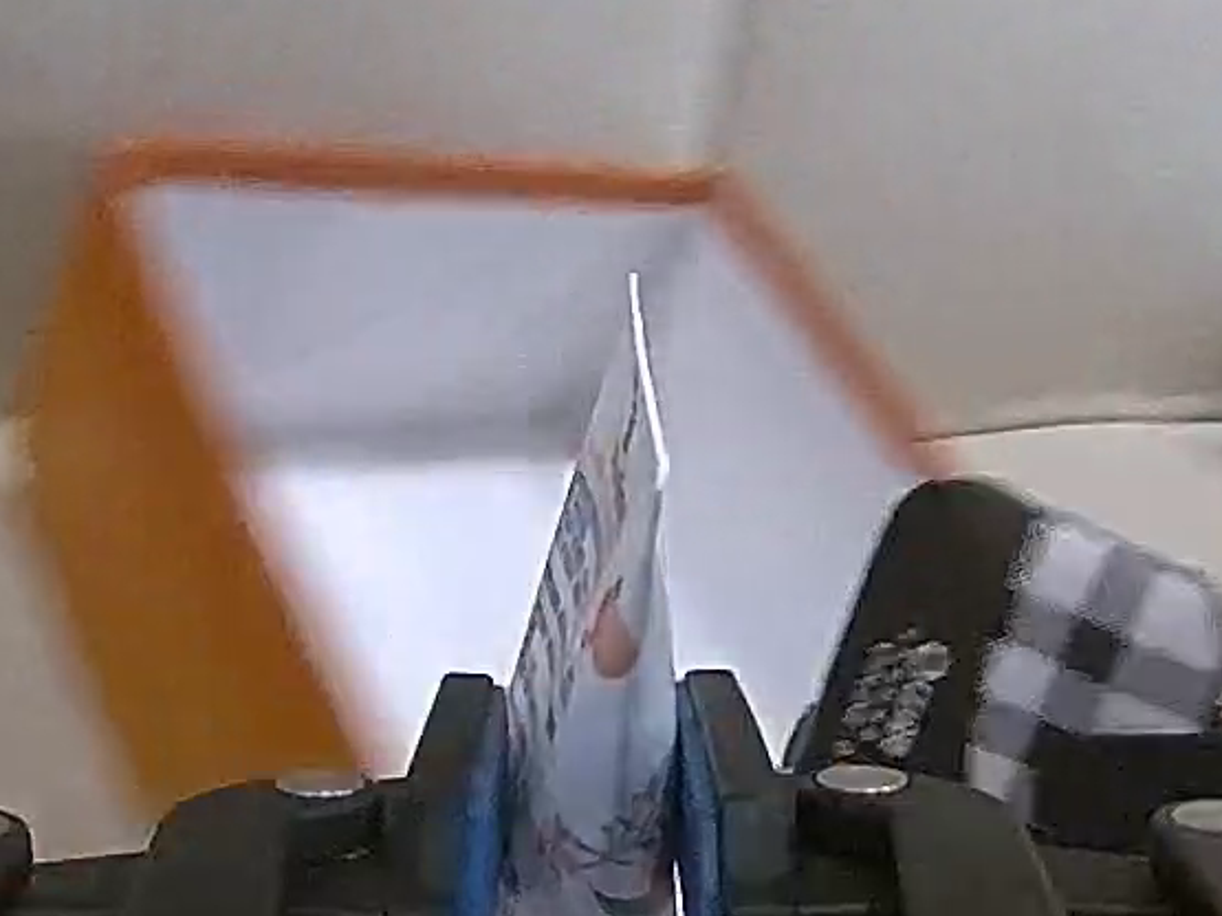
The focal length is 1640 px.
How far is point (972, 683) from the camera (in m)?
0.220
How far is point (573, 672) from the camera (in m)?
0.130
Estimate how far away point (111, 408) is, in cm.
38.5
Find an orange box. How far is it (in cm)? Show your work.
Pixel: (311, 386)
Edge pixels: (28, 491), (902, 399)
Size in the image = sqrt((902 - 28)**2 + (491 - 399)**2) = 879 px
True size ~ 25.1 cm
Distance = focal length * true size / size in the image = 1640 * 25.1 / 879 = 46.8 cm
